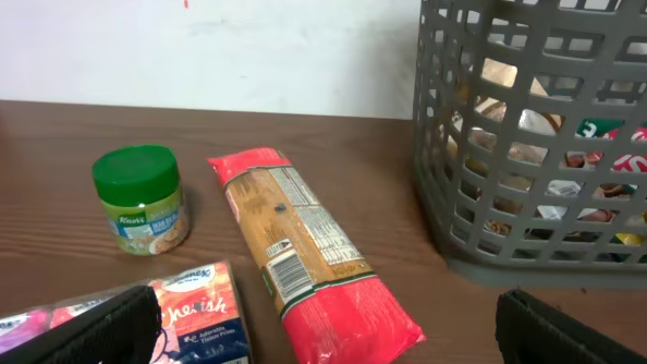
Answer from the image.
Find which of the spot at pixel (x=474, y=86) and the spot at pixel (x=89, y=119) lies farther from the camera.
the spot at pixel (x=89, y=119)
Find which of the spot at pixel (x=294, y=356) and the spot at pixel (x=285, y=238) lies farther from the camera.
the spot at pixel (x=285, y=238)
Find which of the spot at pixel (x=276, y=109) and the spot at pixel (x=637, y=174) lies farther from the camera.
the spot at pixel (x=276, y=109)
How far away from the viewer does the spot at pixel (x=406, y=332) sit?
9.7 inches
